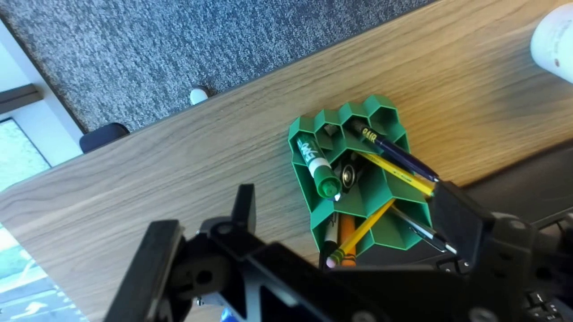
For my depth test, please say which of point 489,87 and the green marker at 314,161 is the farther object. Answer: point 489,87
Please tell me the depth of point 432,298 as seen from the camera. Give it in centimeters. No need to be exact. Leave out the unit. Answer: 9
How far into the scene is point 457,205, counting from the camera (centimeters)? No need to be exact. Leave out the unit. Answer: 14
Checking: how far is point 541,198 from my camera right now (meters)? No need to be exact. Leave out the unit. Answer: 0.33
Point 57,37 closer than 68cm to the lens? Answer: No
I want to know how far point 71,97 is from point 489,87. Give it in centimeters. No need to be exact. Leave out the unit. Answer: 127
